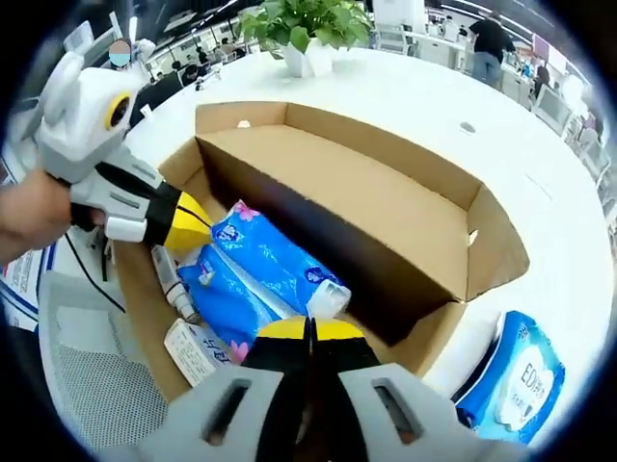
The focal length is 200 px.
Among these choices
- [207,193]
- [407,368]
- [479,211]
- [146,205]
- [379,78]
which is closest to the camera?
[407,368]

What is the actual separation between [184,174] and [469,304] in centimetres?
34.6

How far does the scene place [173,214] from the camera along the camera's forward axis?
0.420 feet

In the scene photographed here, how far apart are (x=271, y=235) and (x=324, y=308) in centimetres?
6.7

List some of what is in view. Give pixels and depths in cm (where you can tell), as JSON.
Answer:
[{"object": "broad white table", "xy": [414, 96], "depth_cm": 34.4}, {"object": "potted plant", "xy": [307, 29]}]

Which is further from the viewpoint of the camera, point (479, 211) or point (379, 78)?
point (379, 78)

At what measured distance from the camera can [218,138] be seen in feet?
0.643

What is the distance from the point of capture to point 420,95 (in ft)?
1.139

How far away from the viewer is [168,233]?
0.121m

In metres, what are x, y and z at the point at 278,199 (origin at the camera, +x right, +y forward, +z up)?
(-0.023, 0.146, 0.020)

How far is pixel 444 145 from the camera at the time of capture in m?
0.247

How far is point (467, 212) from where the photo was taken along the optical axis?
0.169m

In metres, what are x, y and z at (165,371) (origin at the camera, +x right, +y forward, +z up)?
(-0.096, 0.083, -0.096)

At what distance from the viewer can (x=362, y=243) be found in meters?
0.107

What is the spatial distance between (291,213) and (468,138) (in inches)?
13.66

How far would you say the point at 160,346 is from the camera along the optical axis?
0.102 metres

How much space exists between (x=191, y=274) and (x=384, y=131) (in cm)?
24.8

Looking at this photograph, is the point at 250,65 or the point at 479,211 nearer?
the point at 479,211
